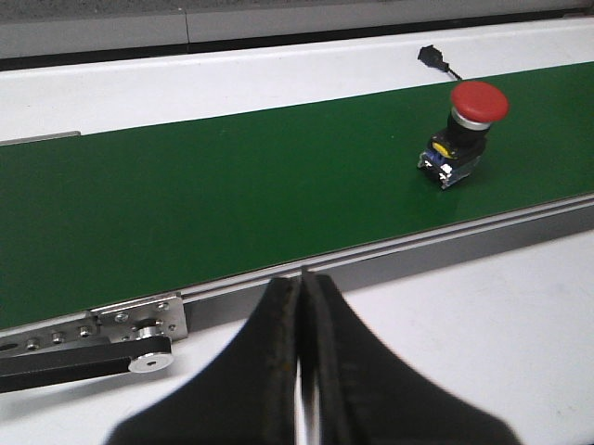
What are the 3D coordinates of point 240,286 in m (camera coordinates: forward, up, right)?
(0.303, -0.057, -0.038)

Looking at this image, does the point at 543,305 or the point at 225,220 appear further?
the point at 543,305

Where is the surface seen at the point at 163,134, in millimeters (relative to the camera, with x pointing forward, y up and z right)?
(363, 53, -107)

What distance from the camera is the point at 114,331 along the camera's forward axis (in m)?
0.288

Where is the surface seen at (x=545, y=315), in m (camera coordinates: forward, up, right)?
(0.372, -0.092, 0.201)

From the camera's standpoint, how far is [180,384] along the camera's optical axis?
0.316 metres

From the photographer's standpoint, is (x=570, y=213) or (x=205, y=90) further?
(x=205, y=90)

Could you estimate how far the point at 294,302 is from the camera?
10.4 cm

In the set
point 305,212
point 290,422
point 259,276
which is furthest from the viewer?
point 305,212

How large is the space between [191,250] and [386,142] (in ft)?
0.599

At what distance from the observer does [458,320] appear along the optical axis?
36.4cm

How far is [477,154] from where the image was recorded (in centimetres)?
32.8

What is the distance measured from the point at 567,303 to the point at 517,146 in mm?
137

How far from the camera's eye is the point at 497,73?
56.7 cm

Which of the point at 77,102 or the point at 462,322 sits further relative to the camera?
the point at 77,102

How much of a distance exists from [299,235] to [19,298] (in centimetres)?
17.5

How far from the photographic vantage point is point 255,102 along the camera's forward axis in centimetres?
49.7

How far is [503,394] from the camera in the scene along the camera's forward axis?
333mm

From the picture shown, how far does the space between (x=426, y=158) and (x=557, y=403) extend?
0.661ft

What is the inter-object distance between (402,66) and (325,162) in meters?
0.263

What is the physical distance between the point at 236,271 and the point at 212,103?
0.825 feet

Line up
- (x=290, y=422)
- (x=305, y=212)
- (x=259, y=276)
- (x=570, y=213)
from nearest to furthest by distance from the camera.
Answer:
(x=290, y=422) < (x=259, y=276) < (x=305, y=212) < (x=570, y=213)

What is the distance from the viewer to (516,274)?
39.3 cm
